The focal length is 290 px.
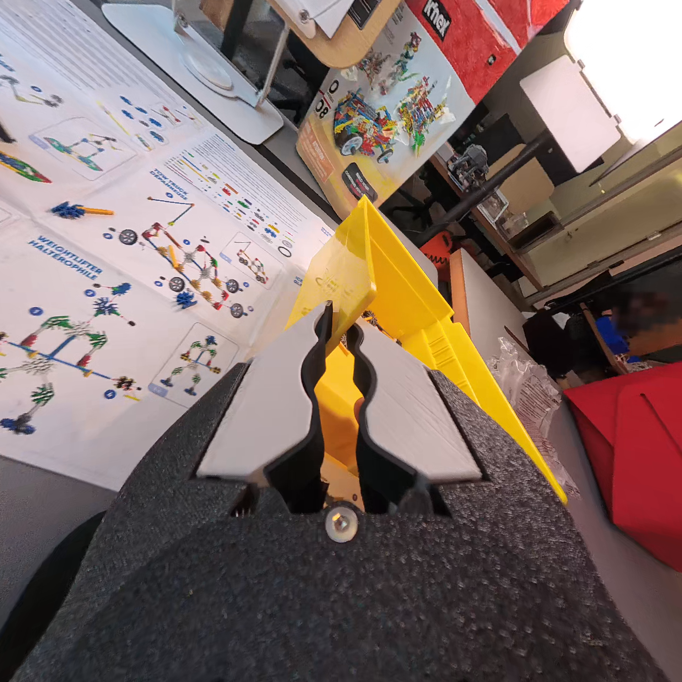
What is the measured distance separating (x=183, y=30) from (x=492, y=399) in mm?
681

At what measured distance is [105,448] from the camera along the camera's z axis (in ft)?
0.627

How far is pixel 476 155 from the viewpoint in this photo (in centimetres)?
150.5

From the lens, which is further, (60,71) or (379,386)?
(60,71)

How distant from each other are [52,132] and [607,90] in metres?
0.713

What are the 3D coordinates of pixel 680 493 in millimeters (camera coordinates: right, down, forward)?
(563, 254, 475)

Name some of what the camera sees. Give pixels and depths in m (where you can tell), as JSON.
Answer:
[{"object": "yellow lid", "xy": [339, 273]}, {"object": "red carton", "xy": [634, 454], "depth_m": 0.538}, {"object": "yellow bin", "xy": [406, 295], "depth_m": 0.381}, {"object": "blue connector", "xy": [185, 299], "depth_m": 0.268}, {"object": "picture-covered toy box", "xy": [384, 122], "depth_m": 0.429}]

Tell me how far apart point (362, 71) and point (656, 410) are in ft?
2.638

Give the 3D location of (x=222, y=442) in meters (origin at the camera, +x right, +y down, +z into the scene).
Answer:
(-0.029, 0.025, 0.071)

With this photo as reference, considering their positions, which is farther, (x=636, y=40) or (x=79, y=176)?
(x=636, y=40)

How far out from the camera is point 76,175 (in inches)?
10.09

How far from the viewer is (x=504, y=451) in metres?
0.069

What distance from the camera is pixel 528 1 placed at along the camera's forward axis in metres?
0.299

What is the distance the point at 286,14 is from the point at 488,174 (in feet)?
5.808

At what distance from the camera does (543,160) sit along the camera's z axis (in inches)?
60.80

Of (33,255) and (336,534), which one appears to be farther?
(33,255)

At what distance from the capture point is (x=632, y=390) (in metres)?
0.594

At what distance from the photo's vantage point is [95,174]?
26.6 cm
